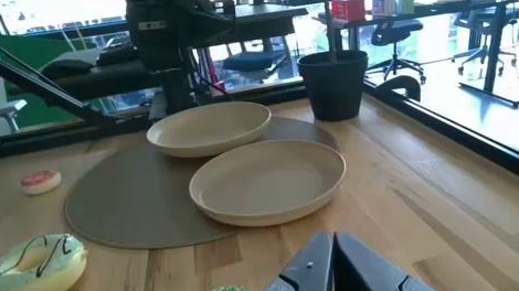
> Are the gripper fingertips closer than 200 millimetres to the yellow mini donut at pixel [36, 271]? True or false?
false
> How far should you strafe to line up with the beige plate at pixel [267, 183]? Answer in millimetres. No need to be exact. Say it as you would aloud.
left by fifty-two millimetres
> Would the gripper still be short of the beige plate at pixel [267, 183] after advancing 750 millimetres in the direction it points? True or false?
false
